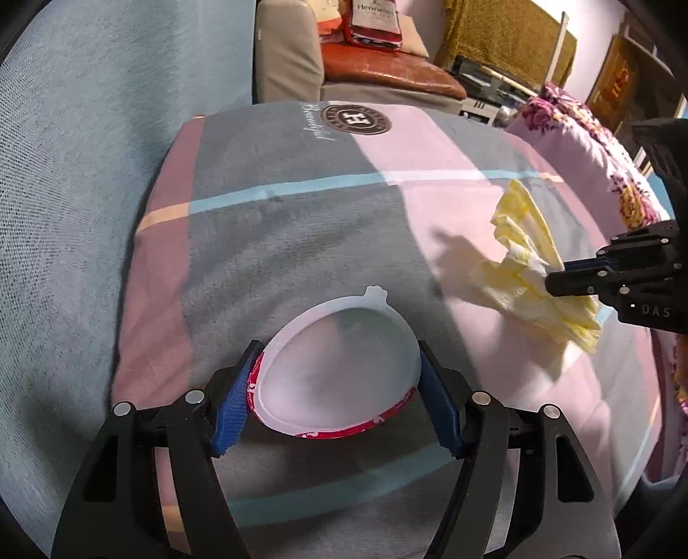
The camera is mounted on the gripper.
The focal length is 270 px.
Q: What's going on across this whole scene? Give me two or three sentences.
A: Two black grippers are working over a surface covered in grey and pink fabric with pale blue stripes; the near one holds a white oval item with a red rim, and the one on the right holds a crumpled yellow and white piece of material. Behind them are a seat with a brown cushion and some items on it, and a floral pink cloth on the right. A blue-grey textured surface fills the left side.
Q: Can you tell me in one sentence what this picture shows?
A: A black gripper with blue pads holds a white oval item with a red edge above a grey and pink striped cloth surface, while another gripper on the right holds a crumpled yellow and white piece of material.
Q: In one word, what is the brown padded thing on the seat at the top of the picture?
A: Cushion
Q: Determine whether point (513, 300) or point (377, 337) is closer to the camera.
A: point (377, 337)
